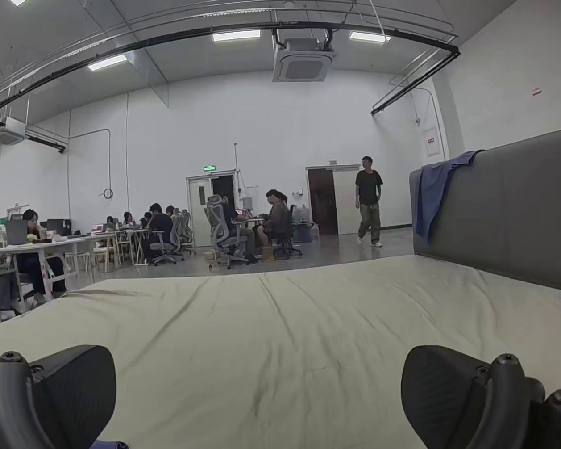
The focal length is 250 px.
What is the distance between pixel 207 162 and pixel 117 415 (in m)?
7.339

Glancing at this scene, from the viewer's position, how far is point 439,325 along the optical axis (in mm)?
557

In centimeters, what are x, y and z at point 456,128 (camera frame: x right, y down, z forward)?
(556.0, -292.6, 642.4)

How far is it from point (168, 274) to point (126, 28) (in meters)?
5.144

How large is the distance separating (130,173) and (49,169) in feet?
11.808

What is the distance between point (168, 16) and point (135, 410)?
19.702 feet

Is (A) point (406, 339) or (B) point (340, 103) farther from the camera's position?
(B) point (340, 103)

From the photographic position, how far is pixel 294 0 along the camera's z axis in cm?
359.8

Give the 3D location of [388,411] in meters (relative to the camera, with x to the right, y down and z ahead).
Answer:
(0.181, 0.297, 0.315)

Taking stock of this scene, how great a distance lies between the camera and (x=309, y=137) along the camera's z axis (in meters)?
7.343

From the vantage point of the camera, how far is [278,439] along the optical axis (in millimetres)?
285

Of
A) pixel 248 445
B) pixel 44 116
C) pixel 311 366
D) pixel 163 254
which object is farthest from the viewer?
pixel 44 116

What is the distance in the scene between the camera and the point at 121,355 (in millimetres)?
503

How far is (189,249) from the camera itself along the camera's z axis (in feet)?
19.497

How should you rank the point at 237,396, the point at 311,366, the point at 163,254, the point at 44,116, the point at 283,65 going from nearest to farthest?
the point at 237,396
the point at 311,366
the point at 283,65
the point at 163,254
the point at 44,116

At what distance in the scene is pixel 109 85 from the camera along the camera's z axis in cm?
589.7

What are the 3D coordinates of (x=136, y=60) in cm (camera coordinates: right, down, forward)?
(-330.7, -390.6, 454.3)

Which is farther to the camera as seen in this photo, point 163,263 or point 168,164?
point 168,164

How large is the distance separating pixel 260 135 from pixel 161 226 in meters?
4.113

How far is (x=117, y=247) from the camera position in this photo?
4.404 metres

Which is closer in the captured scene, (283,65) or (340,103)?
(283,65)

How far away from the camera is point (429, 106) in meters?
6.829

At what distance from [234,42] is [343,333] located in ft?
23.191
